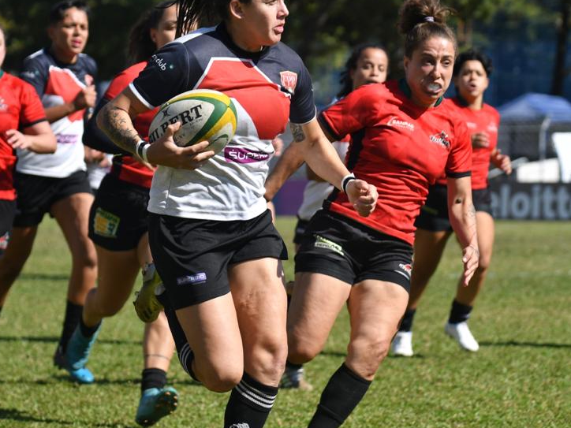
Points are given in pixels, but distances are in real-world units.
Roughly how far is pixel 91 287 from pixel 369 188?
6.90 m

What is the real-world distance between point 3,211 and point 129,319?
779 centimetres

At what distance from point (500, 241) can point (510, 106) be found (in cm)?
3463

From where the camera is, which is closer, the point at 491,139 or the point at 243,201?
the point at 243,201

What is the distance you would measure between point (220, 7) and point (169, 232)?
95 centimetres

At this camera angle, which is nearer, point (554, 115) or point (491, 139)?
point (491, 139)

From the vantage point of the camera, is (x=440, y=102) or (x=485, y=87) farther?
(x=485, y=87)

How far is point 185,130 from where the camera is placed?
8668 mm

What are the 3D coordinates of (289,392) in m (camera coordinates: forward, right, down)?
(14.86, 0.02, 1.14)

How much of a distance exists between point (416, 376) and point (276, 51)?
6.70 meters

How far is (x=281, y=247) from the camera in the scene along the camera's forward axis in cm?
977

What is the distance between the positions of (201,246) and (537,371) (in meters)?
7.53

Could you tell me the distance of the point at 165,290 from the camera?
31.8 ft

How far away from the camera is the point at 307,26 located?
252 ft

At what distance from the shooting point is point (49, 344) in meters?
19.1

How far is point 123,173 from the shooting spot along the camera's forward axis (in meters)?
13.7

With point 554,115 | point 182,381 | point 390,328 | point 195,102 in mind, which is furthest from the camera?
point 554,115

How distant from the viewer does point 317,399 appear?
47.2 ft

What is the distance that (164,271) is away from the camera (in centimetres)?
933

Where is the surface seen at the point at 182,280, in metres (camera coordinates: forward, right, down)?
(9.20, -0.41, 0.27)

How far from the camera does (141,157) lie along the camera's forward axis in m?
8.77

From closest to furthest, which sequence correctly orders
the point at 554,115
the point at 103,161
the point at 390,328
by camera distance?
the point at 390,328 < the point at 103,161 < the point at 554,115

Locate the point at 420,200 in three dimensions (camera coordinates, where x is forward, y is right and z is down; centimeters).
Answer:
(1207, 70, -7)
